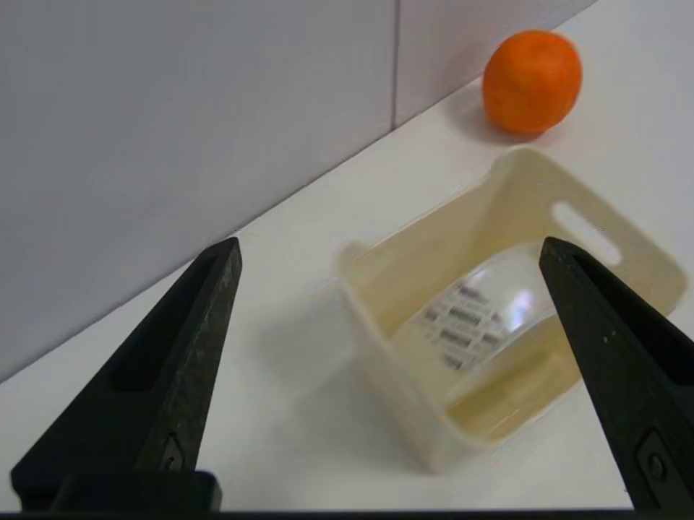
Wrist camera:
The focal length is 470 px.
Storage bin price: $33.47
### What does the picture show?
Two dark gripper fingers reach toward a cream plastic bin holding a clear, shiny item with dark printing, with an orange round fruit nearby.

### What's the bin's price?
The storage bin's price is $33.47.

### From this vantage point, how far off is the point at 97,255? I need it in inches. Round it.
12 in.

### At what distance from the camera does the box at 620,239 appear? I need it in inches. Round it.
8 in.

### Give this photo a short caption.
Gripper over a cream bin

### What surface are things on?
They are on a plain white surface next to a pale wall or panel.

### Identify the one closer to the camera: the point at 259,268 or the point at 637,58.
The point at 259,268.

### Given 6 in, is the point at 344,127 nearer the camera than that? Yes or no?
No.

